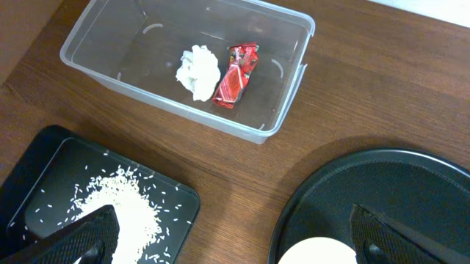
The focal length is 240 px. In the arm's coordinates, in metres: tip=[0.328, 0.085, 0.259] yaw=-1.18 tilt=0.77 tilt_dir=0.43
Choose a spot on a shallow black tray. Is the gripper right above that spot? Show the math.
Shallow black tray: at (400, 182)
Going straight down, the gripper lands at: (240, 211)
Offset right in the image ≈ 0.239 m
Offset up in the image ≈ 0.043 m
Image right, in the arm's axes = (cos(yaw), sin(yaw)) = (cos(-1.18), sin(-1.18)) = (0.381, -0.925)
Image up, in the arm's axes = (-sin(yaw), cos(yaw)) = (0.925, 0.381)
Move = offset right × image right + offset up × image up = 0.239 × (0.381, -0.925) + 0.043 × (0.925, 0.381) = (0.131, -0.205) m
Target = tip + move = (0.328, 0.085) + (0.131, -0.205) = (0.459, -0.120) m
Length of the move = √(0.131² + (-0.205)²) = 0.243 m
Lined up (within 0.02 m)? 0.243 ≥ 0.02, so no
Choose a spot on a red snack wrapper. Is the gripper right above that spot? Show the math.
Red snack wrapper: at (244, 52)
Going straight down, the gripper lands at: (240, 211)
Offset right in the image ≈ 0.004 m
Offset up in the image ≈ 0.252 m
Image right, in the arm's axes = (cos(yaw), sin(yaw)) = (cos(-1.18), sin(-1.18)) = (0.381, -0.925)
Image up, in the arm's axes = (-sin(yaw), cos(yaw)) = (0.925, 0.381)
Move = offset right × image right + offset up × image up = 0.004 × (0.381, -0.925) + 0.252 × (0.925, 0.381) = (0.235, 0.092) m
Target = tip + move = (0.328, 0.085) + (0.235, 0.092) = (0.563, 0.177) m
Length of the move = √(0.235² + 0.092²) = 0.252 m
Lined up (within 0.02 m)? 0.252 ≥ 0.02, so no
